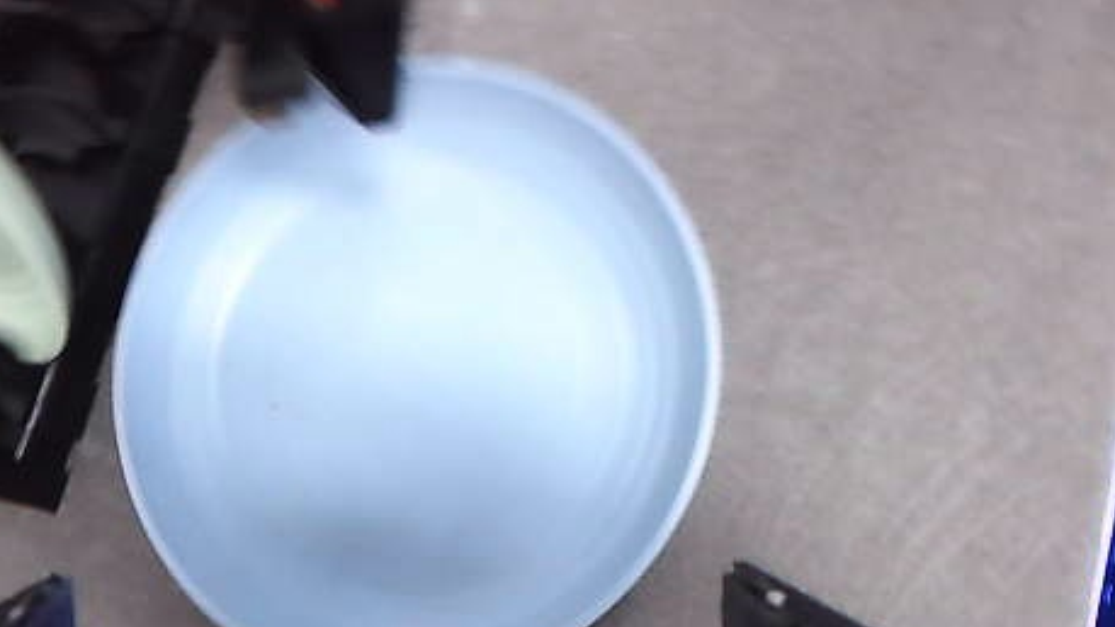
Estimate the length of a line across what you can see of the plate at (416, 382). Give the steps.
Actual size ≈ 21.0 cm
Edge pixels: (133, 492), (708, 270)
Size in the image = √((708 − 133)² + (492 − 270)²) = 616 px
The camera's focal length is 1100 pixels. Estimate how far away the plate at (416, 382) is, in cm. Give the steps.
Distance from the camera = focal length × actual size ÷ size in the image = 1100 × 21.0 ÷ 616 = 37.5 cm
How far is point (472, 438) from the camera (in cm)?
35.8
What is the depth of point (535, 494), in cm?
34.4
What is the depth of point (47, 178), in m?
0.459
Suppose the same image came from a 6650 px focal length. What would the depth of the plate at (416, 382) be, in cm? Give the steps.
Distance from the camera = focal length × actual size ÷ size in the image = 6650 × 21.0 ÷ 616 = 226.7 cm
